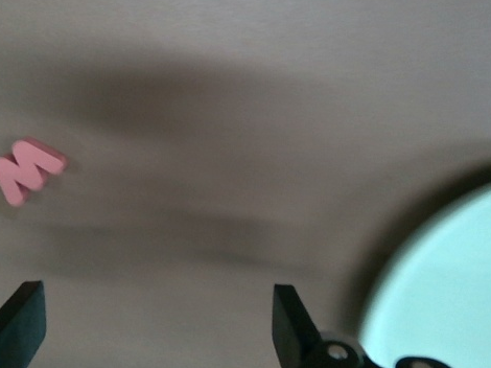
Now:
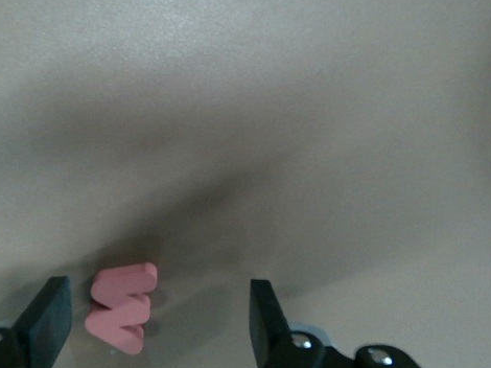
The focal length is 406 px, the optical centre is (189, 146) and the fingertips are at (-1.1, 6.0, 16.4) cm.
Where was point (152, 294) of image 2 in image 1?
[51, 175]
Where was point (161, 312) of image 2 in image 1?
[47, 191]
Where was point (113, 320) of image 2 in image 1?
[14, 173]
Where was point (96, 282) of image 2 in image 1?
[18, 142]
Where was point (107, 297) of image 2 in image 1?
[20, 156]
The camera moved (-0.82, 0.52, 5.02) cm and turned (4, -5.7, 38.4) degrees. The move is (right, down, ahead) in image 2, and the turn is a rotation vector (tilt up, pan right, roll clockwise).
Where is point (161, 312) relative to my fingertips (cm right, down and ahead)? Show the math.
Match in image 1: (47, 191)
Lens distortion: small
Without the rotation = (47, 191) rotated by (-4, 5.7, -38.4) degrees = (153, 282)
Disparity in y = 282 - 312 = -30 px
Pixels from centre = 282 - 146 = 136 px
Depth = (focal length * move down - pixels from centre * move ahead) / disparity = (406 * 0.52 - 136 * 5.02) / (-30) = (211.12 - 682.72) / (-30) = -471.6 / (-30) = 15.7 cm
Right of the camera = (x - centre x) * depth / focal length = (161 - 189) * 15.7 / 406 = -1.1 cm
Down from the camera = (y - centre y) * depth / focal length = (312 - 146) * 15.7 / 406 = 6.4 cm
Offset = (right, down, depth) - fingertips = (-1.1, 6.4, 15.7) - (-1.1, 6.0, 16.4) = (0.0, 0.4, -0.7) cm
Between the fingers? yes
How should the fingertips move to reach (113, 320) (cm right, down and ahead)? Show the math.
Match in image 1: (14, 173)
Lens distortion: small
Without the rotation = (14, 173) rotated by (-4, 5.7, -38.4) degrees = (117, 287)
Disparity in y = 287 - 320 = -33 px
Pixels from centre = 287 - 146 = 141 px
Depth = (focal length * move down - pixels from centre * move ahead) / disparity = (406 * 0.52 - 141 * 5.02) / (-33) = (211.12 - 707.82) / (-33) = -496.7 / (-33) = 15.1 cm
Right of the camera = (x - centre x) * depth / focal length = (113 - 189) * 15.1 / 406 = -2.8 cm
Down from the camera = (y - centre y) * depth / focal length = (320 - 146) * 15.1 / 406 = 6.5 cm
Offset = (right, down, depth) - fingertips = (-2.8, 6.5, 15.1) - (-1.1, 6.0, 16.4) = (-1.7, 0.5, -1.3) cm
Between the fingers? yes
